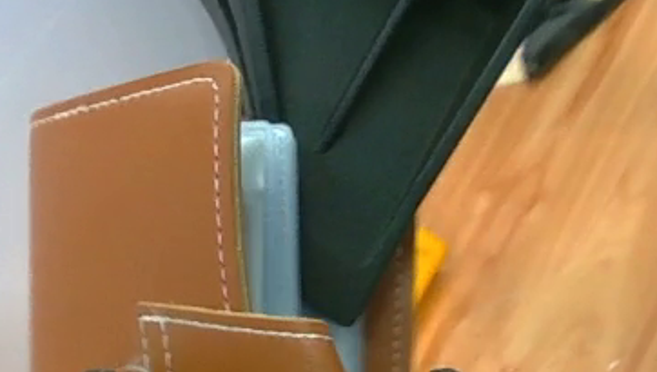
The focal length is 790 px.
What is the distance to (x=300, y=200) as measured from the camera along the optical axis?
160 mm

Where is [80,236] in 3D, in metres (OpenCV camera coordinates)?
(-0.048, 0.010, 0.149)

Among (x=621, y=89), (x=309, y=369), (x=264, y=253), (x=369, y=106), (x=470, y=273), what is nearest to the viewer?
(x=309, y=369)

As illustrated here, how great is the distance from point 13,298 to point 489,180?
1.629ft

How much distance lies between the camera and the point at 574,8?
0.752 m

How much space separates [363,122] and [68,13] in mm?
757

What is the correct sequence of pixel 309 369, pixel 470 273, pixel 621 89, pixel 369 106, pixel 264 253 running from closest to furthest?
1. pixel 309 369
2. pixel 264 253
3. pixel 369 106
4. pixel 470 273
5. pixel 621 89

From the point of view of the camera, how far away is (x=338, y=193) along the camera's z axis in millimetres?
162

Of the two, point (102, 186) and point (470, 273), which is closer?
point (102, 186)

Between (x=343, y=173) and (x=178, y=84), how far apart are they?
0.132 feet

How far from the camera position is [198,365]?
0.130m

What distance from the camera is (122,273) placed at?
0.465 feet

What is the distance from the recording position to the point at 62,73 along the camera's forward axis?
0.840m

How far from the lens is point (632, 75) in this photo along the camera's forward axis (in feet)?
2.243

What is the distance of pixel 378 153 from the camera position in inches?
6.49

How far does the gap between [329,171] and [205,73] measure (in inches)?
1.44

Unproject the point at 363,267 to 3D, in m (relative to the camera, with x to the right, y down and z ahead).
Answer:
(0.007, 0.017, 0.160)

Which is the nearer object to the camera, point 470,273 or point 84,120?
point 84,120

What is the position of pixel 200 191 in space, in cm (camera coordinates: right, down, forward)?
(-2.2, 0.1, 13.5)

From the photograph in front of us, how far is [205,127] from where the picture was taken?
0.447 feet

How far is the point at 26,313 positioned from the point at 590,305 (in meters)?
0.569

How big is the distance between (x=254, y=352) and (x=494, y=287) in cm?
49.5

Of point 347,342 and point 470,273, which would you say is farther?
point 470,273
